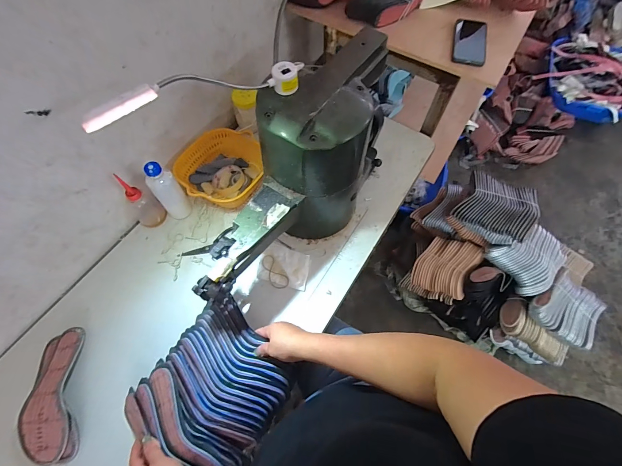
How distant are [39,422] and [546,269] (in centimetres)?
146.8

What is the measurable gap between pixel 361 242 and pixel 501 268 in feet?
2.414

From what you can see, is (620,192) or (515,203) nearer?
(515,203)

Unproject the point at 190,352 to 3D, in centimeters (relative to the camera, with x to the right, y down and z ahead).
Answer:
(-23.0, 22.9, 57.3)

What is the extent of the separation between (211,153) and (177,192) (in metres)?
0.185

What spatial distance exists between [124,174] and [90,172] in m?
0.066

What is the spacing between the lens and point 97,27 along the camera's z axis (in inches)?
20.20

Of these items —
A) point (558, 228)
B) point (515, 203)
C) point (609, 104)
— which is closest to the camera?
point (515, 203)

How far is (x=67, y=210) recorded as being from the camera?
0.594m

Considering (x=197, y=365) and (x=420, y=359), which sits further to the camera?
(x=197, y=365)

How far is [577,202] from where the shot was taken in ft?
5.410

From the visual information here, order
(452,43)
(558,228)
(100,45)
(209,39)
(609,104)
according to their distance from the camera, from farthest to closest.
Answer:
(609,104)
(558,228)
(452,43)
(209,39)
(100,45)

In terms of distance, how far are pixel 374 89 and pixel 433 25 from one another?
40.6 cm

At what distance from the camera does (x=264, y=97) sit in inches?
19.90

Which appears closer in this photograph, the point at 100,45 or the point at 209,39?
the point at 100,45

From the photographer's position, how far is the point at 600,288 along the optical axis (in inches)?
58.71

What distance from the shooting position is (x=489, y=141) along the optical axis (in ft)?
5.677

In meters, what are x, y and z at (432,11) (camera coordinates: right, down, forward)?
(0.340, -0.619, 0.836)

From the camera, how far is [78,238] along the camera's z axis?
2.141 feet

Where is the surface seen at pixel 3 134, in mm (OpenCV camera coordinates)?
(-464, -149, 453)

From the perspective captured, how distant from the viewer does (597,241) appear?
153.8 centimetres

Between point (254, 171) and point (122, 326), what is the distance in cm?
47.5

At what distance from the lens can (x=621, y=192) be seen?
5.437 feet
